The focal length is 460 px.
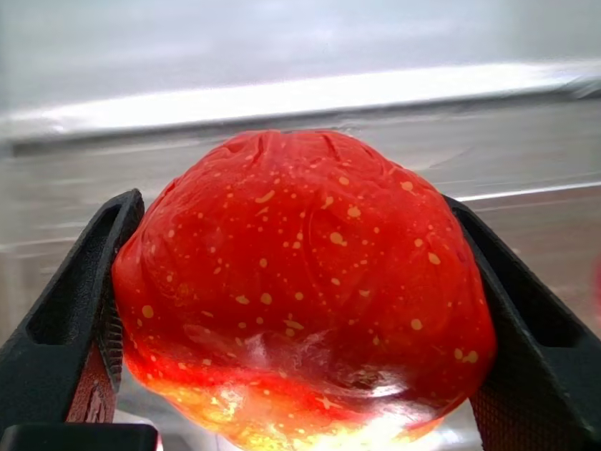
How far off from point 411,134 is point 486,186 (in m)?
0.063

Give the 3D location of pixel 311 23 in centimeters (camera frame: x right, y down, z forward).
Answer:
(0.5, -11.4, 26.2)

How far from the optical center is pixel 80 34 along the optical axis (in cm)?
24.1

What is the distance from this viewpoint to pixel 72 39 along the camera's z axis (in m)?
0.242

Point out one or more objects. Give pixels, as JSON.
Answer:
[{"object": "yellow-speckled apple", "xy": [300, 283]}]

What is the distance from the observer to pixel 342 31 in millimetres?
267

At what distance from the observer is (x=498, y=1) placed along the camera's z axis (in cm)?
27.6

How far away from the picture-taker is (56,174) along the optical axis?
29.7 cm

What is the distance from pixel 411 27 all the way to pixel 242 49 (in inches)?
3.86

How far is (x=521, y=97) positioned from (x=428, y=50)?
97 mm

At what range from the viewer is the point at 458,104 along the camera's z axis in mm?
331

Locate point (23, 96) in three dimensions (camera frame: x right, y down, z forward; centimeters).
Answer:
(-15.8, -7.4, 24.9)

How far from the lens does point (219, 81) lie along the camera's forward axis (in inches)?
10.41

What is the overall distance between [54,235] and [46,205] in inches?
0.85

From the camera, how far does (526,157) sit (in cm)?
33.7
